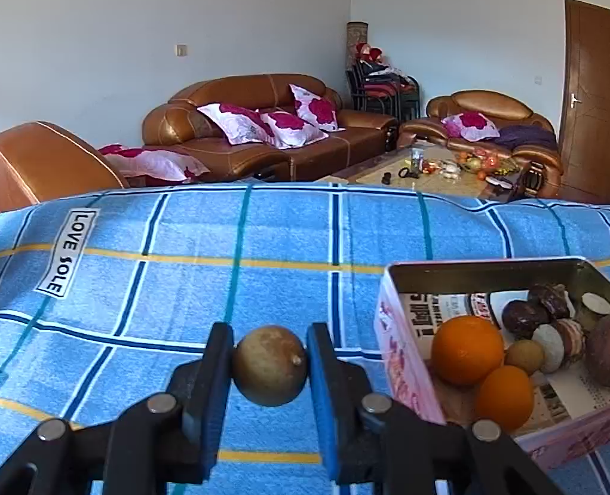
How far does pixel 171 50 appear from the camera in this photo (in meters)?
2.221

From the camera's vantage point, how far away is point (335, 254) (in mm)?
296

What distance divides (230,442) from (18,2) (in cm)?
239.9

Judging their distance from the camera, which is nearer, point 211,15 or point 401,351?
point 401,351

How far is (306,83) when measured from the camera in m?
3.135

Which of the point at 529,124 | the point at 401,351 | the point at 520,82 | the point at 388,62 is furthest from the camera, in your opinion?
the point at 388,62

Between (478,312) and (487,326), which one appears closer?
(487,326)

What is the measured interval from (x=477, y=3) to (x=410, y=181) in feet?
10.378

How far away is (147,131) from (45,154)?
4.877 feet

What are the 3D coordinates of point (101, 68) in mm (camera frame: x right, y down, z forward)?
(-1263, -1138, 1849)

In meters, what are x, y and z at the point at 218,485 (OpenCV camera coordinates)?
(-0.038, 0.115, 0.146)

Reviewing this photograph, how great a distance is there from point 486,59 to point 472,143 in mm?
1375

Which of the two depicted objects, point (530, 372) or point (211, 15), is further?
point (211, 15)

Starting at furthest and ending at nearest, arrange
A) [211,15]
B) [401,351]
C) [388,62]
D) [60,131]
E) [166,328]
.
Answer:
[388,62] > [211,15] > [60,131] > [166,328] > [401,351]

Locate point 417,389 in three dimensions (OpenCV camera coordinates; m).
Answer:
(0.054, 0.066, 0.158)

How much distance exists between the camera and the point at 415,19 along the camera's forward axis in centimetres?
350.5

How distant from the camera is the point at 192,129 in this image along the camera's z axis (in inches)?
84.35

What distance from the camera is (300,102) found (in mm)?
2852

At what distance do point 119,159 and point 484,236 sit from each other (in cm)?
130.0

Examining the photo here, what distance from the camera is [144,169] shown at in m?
1.268

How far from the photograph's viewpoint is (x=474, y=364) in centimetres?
19.1

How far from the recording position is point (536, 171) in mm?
2578

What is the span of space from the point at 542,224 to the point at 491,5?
164.57 inches
